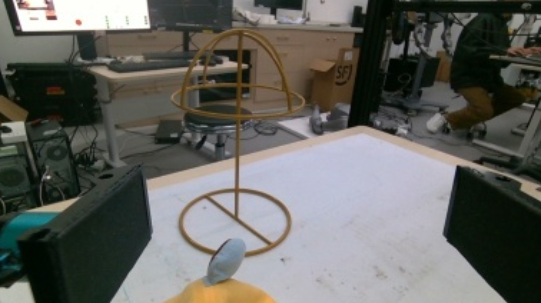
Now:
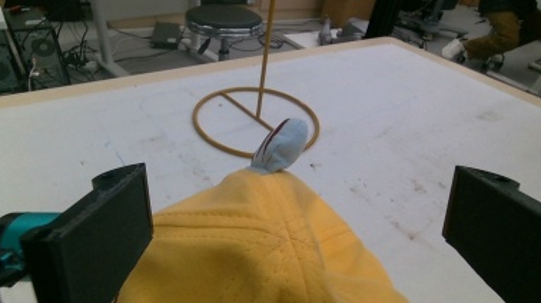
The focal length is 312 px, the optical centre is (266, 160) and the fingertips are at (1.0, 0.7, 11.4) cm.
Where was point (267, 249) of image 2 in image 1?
out of view
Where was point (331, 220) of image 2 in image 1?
out of view
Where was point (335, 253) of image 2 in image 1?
out of view
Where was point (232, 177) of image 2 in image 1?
[188, 288]
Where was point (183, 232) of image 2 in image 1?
out of view
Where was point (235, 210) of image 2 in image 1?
out of view
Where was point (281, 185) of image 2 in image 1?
[216, 295]
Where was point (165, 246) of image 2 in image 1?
out of view
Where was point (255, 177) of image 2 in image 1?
[200, 289]
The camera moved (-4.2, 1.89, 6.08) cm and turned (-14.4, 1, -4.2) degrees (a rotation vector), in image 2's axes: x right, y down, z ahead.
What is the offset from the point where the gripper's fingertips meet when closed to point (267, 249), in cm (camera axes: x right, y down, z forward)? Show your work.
Same point in image 1: out of view, so can't triangulate
Estimated depth ~ 10.6 cm
Right of the camera = (x - centre x) * depth / focal length = (267 - 266) * 10.6 / 312 = 0.0 cm
Down from the camera = (y - centre y) * depth / focal length = (249 - 160) * 10.6 / 312 = 3.0 cm
Offset = (right, down, depth) - fingertips = (0.0, 3.0, 10.6) - (1.0, 0.7, 11.4) = (-1.0, 2.3, -0.8) cm
Between the fingers? no
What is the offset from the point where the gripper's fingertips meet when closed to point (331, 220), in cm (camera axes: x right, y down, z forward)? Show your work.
Same point in image 1: out of view, so can't triangulate
Estimated depth ~ 17.6 cm
Right of the camera = (x - centre x) * depth / focal length = (331 - 266) * 17.6 / 312 = 3.7 cm
Down from the camera = (y - centre y) * depth / focal length = (220 - 160) * 17.6 / 312 = 3.4 cm
Offset = (right, down, depth) - fingertips = (3.7, 3.4, 17.6) - (1.0, 0.7, 11.4) = (2.7, 2.7, 6.2) cm
Between the fingers? no
